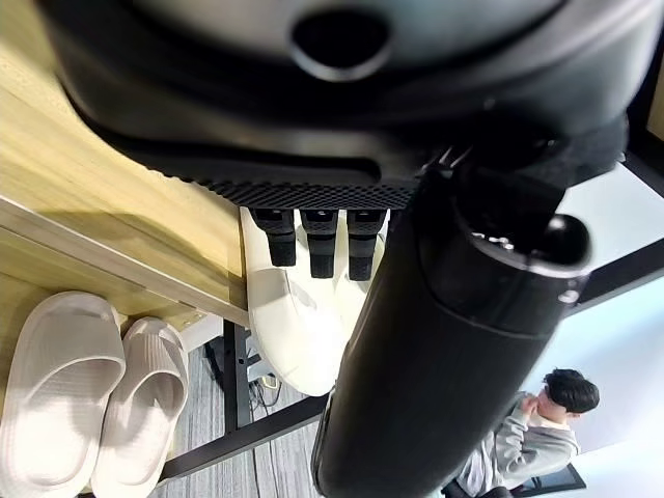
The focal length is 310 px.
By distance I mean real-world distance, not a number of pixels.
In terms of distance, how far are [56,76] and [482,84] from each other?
0.840ft

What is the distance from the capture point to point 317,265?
182 millimetres

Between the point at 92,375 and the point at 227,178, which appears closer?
the point at 227,178

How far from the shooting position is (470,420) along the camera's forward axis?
0.07 m

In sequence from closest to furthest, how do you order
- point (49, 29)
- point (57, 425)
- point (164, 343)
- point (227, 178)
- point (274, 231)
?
point (49, 29)
point (227, 178)
point (274, 231)
point (57, 425)
point (164, 343)

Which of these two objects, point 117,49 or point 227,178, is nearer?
point 117,49

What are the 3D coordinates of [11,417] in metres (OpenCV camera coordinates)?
(-0.322, 0.151, 0.297)

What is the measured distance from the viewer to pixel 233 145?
2.10 inches

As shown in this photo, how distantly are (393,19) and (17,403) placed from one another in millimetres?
456

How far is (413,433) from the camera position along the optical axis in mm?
72

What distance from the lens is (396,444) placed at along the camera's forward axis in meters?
0.08

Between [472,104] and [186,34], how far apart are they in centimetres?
3.9

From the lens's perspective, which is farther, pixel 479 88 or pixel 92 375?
pixel 92 375

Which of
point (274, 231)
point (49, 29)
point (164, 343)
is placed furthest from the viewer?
point (164, 343)

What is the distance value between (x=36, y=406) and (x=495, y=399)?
0.44 m

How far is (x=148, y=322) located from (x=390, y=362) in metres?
0.48

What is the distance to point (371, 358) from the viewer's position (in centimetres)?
6.9

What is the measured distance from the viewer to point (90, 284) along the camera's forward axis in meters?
0.40

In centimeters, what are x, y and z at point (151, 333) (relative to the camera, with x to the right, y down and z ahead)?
(-27.0, 10.1, 43.9)

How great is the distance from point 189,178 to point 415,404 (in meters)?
0.07

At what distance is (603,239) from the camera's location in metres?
0.27

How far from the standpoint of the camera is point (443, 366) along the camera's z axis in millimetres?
60

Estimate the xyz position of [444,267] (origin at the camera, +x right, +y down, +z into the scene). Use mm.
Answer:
(16, 1, 53)
